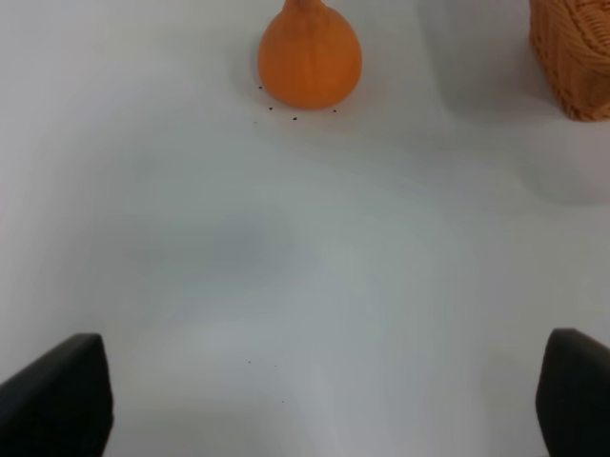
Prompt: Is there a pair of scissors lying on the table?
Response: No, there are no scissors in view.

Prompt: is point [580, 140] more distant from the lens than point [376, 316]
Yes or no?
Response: Yes.

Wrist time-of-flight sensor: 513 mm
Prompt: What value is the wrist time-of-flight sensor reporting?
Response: The wrist time-of-flight sensor reports 513 mm.

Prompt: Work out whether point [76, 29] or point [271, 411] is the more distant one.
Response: Point [76, 29].

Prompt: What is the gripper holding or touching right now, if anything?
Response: The gripper doesn't appear to be holding or touching anything.

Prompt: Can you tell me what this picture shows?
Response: A pale tabletop with a rounded orange object near the top, part of a brown woven basket in the upper right corner, and two dark gripper fingers at the lower edges.

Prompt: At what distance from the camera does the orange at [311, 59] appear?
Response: 43.5 centimetres.

